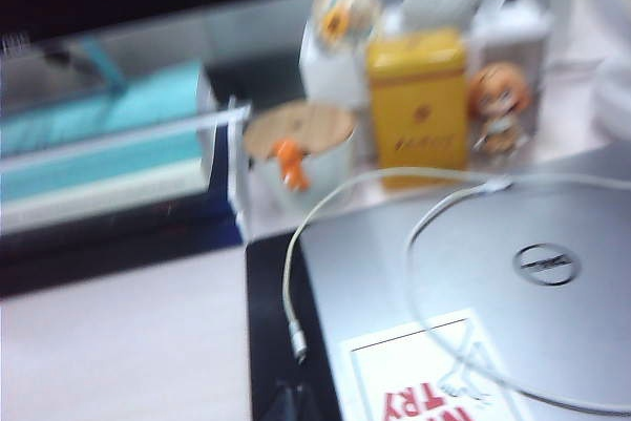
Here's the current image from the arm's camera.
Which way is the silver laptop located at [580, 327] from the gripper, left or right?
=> For the silver laptop located at [580, 327], it's right.
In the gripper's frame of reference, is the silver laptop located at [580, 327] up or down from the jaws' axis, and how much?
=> Move the gripper 0.134 m down.
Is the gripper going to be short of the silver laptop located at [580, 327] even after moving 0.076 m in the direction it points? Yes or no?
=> Yes.
